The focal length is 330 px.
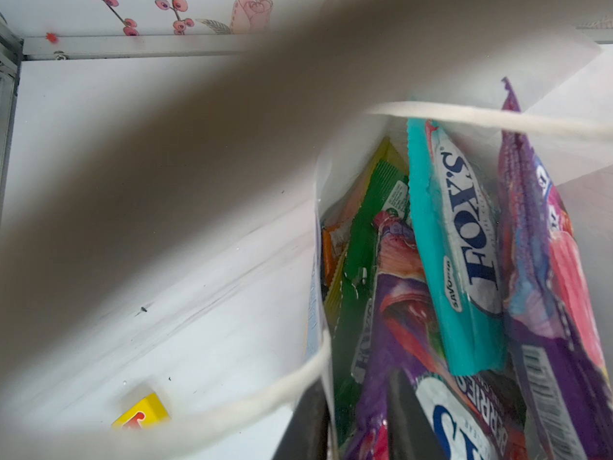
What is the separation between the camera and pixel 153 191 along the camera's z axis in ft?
1.188

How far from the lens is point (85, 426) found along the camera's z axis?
0.320 metres

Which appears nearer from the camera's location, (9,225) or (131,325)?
(131,325)

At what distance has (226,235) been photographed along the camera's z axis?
0.352 metres

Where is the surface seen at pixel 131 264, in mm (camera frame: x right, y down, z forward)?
(-161, 28, 347)

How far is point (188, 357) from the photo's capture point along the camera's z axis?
32.9 cm

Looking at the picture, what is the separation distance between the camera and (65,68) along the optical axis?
0.391m

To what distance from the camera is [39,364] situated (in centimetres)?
33.1

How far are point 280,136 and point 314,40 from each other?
0.142m

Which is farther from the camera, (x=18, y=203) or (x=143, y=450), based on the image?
(x=18, y=203)

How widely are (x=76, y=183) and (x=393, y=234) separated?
0.337m

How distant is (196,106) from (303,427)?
0.370 meters

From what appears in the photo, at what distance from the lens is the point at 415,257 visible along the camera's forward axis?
0.506 feet

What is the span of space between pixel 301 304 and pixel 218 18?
0.335m

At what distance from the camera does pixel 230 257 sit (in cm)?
34.7

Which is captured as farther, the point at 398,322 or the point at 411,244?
the point at 411,244

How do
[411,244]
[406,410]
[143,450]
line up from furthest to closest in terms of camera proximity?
[143,450] → [411,244] → [406,410]

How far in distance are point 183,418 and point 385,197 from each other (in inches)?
10.13

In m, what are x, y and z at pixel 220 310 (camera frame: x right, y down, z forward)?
(-0.078, 0.070, 0.337)

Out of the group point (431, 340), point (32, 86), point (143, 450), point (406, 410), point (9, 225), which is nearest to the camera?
point (406, 410)

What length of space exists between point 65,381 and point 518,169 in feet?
1.247

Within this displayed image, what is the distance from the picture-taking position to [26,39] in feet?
1.367

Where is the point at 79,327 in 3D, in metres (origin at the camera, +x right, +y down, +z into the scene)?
(-0.196, 0.078, 0.336)
